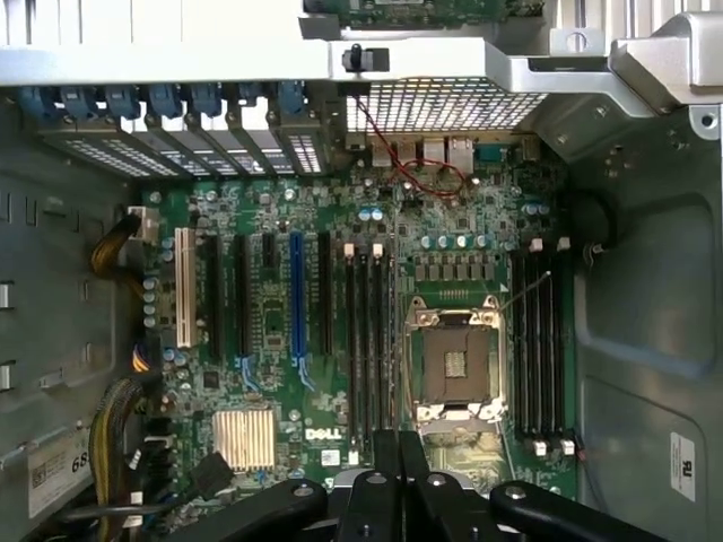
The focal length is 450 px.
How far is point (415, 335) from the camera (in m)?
0.335
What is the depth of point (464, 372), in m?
0.336
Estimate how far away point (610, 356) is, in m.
0.294
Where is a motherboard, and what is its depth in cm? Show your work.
Location: (322, 311)
Opposite edges: (145, 327), (571, 315)
Span in pixels = √((571 − 145)² + (327 − 315)²) = 426 px
Actual span ≈ 31.8 cm
Depth = focal length × actual span ÷ span in pixels = 450 × 31.8 ÷ 426 = 33.6 cm
